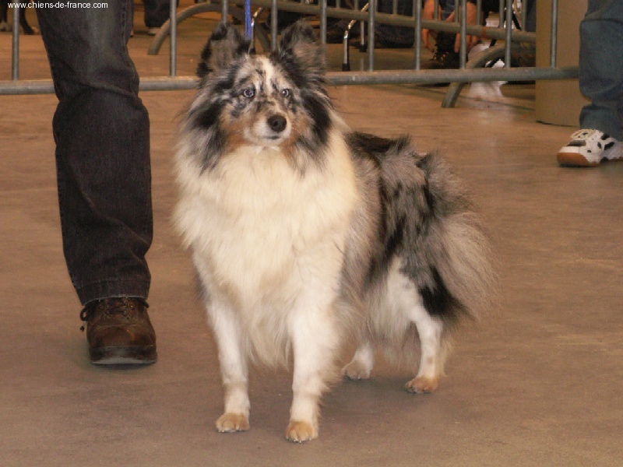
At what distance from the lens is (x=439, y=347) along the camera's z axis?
6.16 meters

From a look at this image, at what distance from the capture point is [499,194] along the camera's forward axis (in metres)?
10.5

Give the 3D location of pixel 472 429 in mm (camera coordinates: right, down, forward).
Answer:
(405, 494, 5375)

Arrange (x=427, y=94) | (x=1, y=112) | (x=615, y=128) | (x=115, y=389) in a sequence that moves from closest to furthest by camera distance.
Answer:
(x=115, y=389) → (x=615, y=128) → (x=1, y=112) → (x=427, y=94)

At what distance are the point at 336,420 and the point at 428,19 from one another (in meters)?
12.3

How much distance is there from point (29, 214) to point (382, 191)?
3.99m

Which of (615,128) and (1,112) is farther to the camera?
(1,112)

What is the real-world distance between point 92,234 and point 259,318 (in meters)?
1.24

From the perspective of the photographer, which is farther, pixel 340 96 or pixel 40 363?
pixel 340 96

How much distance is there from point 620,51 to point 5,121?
456cm

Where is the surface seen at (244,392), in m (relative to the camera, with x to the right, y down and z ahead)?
(-0.17, 0.41, 5.52)

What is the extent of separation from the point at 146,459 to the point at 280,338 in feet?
2.35

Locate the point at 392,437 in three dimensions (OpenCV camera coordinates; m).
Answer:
(0.20, 0.51, 5.28)

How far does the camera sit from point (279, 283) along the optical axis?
541 centimetres

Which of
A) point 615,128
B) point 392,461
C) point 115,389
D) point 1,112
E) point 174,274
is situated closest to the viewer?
point 392,461

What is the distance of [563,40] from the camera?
14156 mm

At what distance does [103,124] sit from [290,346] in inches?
47.3

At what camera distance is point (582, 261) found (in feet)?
27.1

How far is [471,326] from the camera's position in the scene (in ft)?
22.3

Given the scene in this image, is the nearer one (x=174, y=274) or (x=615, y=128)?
(x=174, y=274)

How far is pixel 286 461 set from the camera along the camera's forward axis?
197 inches

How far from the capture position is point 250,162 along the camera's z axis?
541 cm

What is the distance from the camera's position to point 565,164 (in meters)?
11.9
